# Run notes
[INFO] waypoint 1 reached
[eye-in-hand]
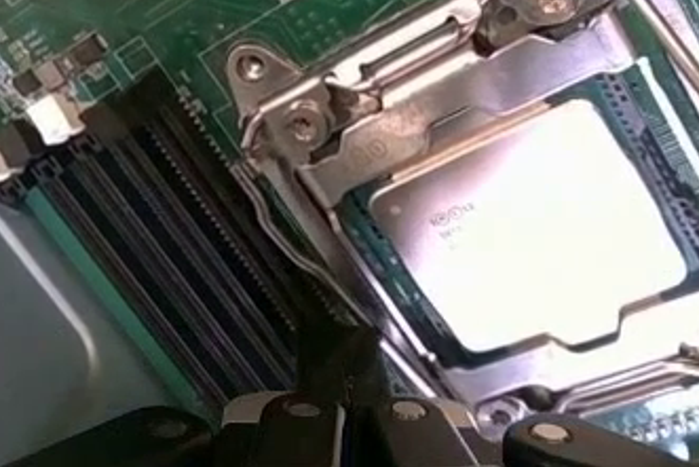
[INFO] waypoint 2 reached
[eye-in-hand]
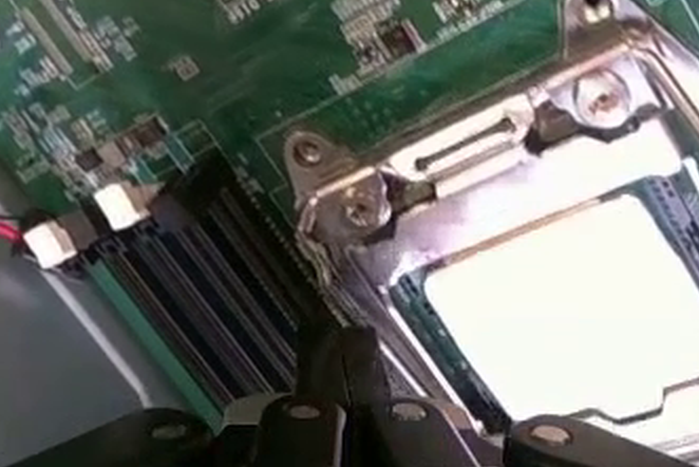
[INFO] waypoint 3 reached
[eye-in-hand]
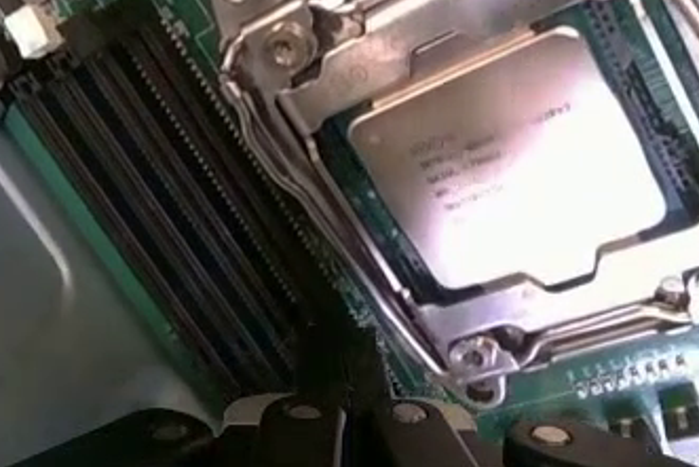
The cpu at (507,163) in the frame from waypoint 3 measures 0.042 m across.
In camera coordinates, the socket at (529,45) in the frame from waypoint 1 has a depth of 0.128 m.
